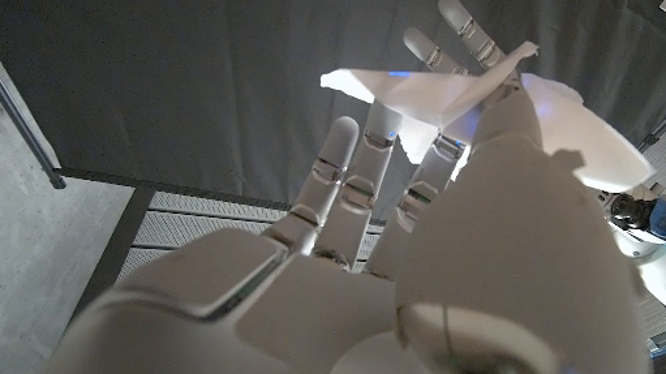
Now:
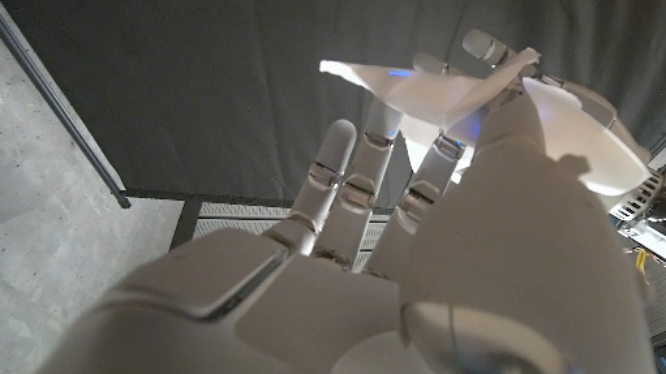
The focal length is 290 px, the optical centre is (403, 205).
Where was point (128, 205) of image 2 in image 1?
[62, 185]
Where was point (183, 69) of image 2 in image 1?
[141, 46]
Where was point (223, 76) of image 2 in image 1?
[186, 58]
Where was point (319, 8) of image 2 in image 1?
[295, 4]
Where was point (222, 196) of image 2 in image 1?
[174, 185]
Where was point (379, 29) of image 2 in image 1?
[354, 34]
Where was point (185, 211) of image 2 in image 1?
[134, 200]
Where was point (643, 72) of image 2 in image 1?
[596, 108]
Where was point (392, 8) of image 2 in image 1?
[368, 16]
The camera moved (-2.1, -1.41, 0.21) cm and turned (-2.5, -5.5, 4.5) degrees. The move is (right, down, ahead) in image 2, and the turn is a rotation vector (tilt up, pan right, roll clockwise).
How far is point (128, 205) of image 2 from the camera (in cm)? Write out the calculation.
In image 1: (62, 185)
Lens distortion: small
Without the rotation = (62, 185) rotated by (2.5, 5.5, -4.5) degrees = (120, 198)
Disparity in x = 120 - 128 = -8 px, too small to triangulate
Estimated depth ≈ 81.2 cm
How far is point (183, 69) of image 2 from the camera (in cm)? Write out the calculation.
In image 1: (141, 46)
Lens distortion: small, but non-square pixels can throw off triangulation
Estimated depth ≈ 57.2 cm
